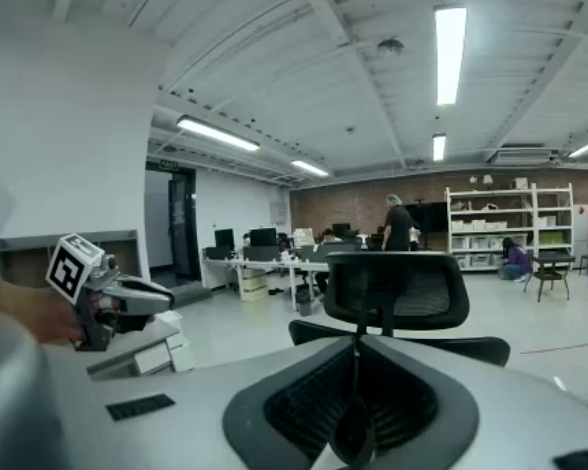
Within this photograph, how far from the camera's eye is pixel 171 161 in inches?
172.02

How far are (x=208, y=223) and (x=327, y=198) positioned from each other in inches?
129.98

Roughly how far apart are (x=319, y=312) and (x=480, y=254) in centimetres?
378.2

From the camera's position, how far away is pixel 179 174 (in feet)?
15.477

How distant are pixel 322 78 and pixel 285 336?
3.099 m

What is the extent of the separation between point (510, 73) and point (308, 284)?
15.066 feet

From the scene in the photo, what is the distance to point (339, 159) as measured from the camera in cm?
491.2

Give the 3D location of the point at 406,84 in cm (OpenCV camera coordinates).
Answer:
(123.7, -186.5, 189.9)

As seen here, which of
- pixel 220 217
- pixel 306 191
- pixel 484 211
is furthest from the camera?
pixel 306 191

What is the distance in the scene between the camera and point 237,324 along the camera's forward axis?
116.67 inches

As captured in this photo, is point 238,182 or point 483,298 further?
point 238,182

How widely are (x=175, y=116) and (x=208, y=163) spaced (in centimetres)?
207.5

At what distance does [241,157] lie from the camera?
4.451m

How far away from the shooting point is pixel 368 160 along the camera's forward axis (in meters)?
4.873

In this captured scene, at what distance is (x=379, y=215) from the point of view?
204.79 inches

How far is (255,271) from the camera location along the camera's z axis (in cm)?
412.5

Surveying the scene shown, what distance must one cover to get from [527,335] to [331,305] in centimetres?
250.7

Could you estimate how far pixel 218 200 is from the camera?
518.9 cm

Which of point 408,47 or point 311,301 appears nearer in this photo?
point 408,47

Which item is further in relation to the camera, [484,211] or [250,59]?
[484,211]

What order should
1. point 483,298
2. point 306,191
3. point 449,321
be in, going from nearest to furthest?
1. point 449,321
2. point 483,298
3. point 306,191

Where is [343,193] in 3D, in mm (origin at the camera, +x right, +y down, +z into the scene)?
(1405, -1222, 5779)

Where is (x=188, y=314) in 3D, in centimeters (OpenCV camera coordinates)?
(-188.4, 134.6, 347.0)
